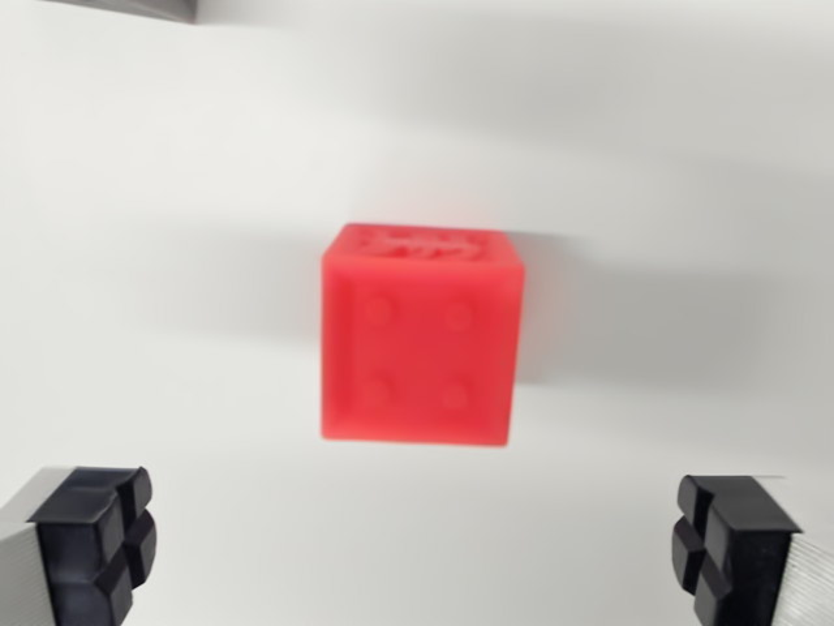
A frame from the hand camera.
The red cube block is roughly 5.3 centimeters across.
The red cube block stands 5.1 centimeters high.
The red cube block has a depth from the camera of 17.7 centimeters.
